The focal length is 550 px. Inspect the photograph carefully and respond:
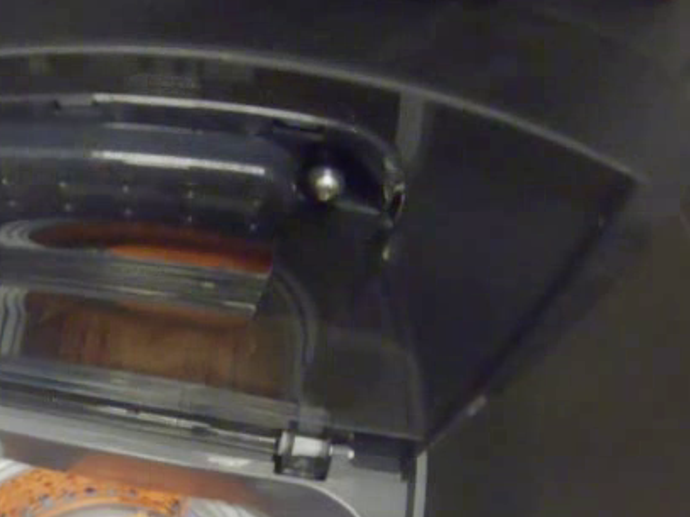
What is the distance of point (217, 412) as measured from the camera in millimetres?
253

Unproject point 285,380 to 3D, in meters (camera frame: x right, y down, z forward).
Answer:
(-0.025, 0.060, 0.233)

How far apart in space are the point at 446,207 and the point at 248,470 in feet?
0.56

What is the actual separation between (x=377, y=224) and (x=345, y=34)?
350 millimetres

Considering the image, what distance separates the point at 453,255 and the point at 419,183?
0.112ft

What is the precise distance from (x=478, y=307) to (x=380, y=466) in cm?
11.8

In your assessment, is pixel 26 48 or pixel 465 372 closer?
pixel 26 48

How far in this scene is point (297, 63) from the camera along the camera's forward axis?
140mm

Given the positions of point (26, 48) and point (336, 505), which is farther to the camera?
point (336, 505)

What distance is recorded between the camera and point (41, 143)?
0.483 feet

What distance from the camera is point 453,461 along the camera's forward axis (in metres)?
0.27

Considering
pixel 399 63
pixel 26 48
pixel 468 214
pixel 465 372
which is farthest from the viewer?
pixel 399 63

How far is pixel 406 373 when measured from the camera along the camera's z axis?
23.3cm

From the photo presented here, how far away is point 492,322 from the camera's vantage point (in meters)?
0.21

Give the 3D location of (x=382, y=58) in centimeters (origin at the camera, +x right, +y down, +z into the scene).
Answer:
(5.7, -20.8, 47.7)

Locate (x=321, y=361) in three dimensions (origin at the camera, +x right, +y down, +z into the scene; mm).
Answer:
(-9, 48, 225)

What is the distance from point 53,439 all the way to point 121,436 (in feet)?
0.12

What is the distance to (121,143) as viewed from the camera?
0.495ft

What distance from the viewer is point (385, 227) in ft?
0.58

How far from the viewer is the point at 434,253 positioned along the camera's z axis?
0.19 metres

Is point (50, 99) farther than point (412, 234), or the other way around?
point (412, 234)

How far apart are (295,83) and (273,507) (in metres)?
0.22

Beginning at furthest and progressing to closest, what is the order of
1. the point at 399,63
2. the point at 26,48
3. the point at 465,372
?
the point at 399,63, the point at 465,372, the point at 26,48
